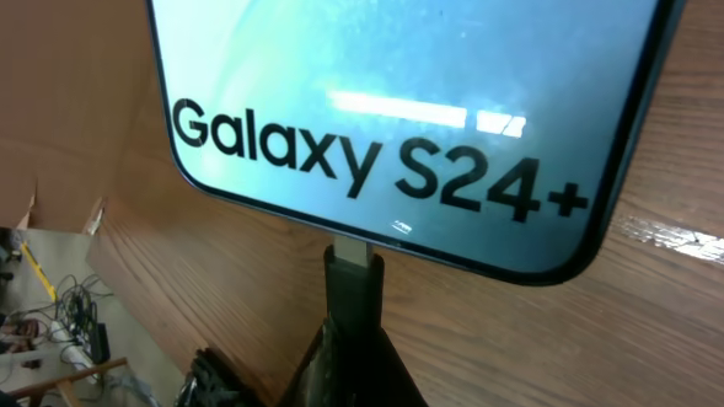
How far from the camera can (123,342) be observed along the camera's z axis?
7.064ft

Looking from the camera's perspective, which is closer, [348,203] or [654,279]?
[348,203]

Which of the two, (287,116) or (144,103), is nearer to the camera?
(287,116)

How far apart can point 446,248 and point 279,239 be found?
1.531 ft

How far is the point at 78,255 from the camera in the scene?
8.481 feet

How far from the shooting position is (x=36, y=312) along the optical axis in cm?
275.7

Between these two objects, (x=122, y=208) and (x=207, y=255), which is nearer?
(x=207, y=255)

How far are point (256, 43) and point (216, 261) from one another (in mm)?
553

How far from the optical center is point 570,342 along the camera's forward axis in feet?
1.067

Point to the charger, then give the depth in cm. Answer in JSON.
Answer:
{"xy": [355, 287], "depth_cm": 8.5}

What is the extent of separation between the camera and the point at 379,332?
0.087 m

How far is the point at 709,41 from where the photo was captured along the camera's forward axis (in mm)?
309

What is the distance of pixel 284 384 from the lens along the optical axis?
1.548ft

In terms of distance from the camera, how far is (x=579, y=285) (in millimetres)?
328

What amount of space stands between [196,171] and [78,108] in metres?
0.767

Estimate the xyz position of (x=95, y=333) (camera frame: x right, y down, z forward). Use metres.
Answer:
(-1.547, 0.756, 2.301)

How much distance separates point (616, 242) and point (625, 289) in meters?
0.037

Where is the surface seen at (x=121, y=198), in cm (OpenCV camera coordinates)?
(-44.9, -0.9, 73.9)
